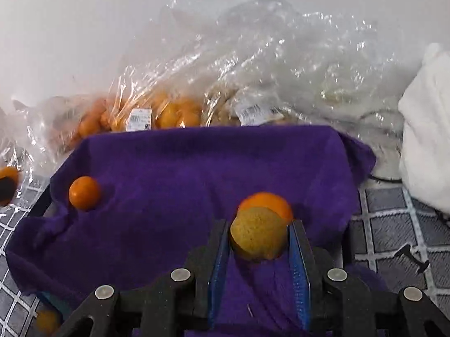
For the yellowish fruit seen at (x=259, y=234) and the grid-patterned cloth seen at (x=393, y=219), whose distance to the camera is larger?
the grid-patterned cloth

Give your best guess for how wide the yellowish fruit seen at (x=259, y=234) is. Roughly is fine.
approximately 1 inch

